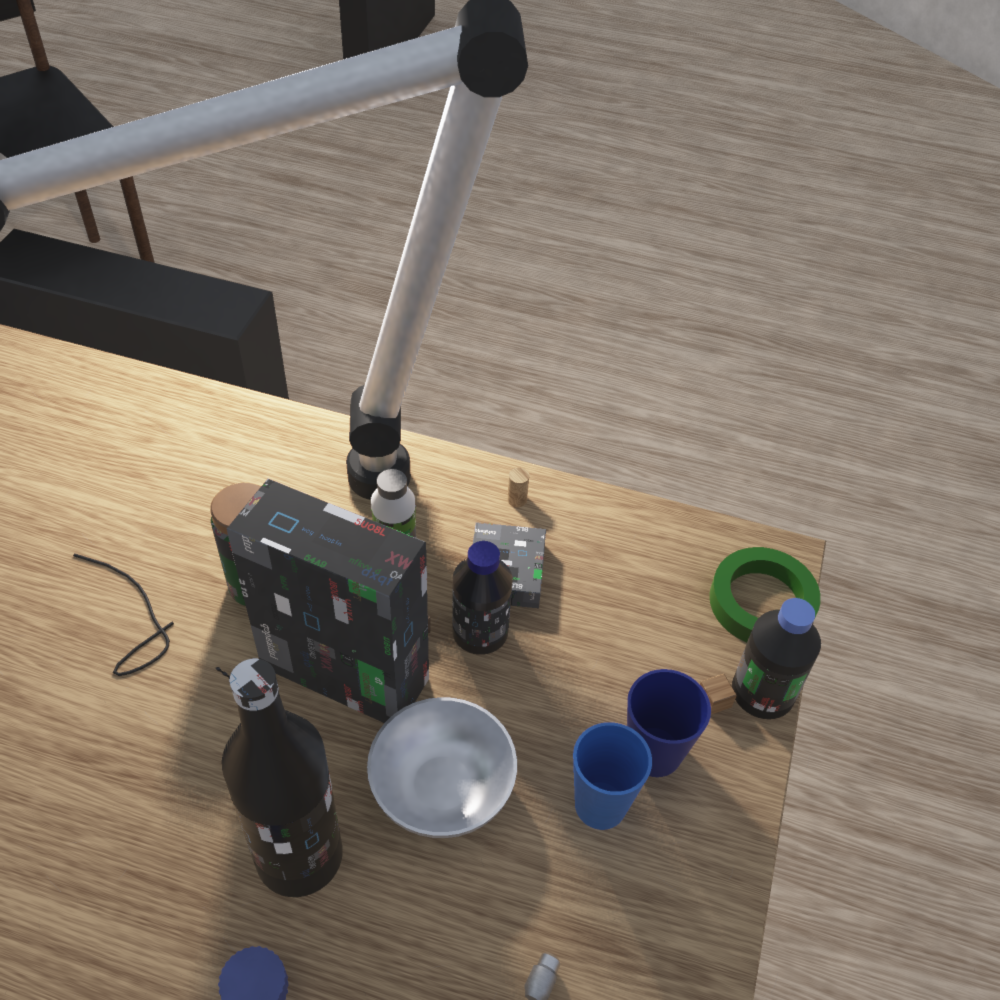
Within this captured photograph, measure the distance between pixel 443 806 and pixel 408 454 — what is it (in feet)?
1.329

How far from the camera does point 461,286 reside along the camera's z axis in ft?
8.861

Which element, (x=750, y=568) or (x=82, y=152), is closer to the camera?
(x=82, y=152)

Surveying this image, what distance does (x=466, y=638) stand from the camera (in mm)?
1083

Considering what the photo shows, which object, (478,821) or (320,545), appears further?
(478,821)

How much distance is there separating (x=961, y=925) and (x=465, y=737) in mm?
1144

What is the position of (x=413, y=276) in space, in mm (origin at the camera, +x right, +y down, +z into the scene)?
(-79, -204, 1000)

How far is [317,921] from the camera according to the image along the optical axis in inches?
36.45

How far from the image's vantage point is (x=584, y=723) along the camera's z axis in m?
1.054

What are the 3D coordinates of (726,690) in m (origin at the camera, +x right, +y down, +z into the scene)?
(0.218, 0.183, 1.054)

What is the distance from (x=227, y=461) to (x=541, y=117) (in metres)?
2.268

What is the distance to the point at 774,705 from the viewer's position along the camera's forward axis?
3.424ft

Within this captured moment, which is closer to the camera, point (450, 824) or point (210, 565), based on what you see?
point (450, 824)

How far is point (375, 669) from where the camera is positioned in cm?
97.3

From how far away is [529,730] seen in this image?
1.047 metres

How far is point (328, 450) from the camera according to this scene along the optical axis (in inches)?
49.84

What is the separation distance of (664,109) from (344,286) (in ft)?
3.994
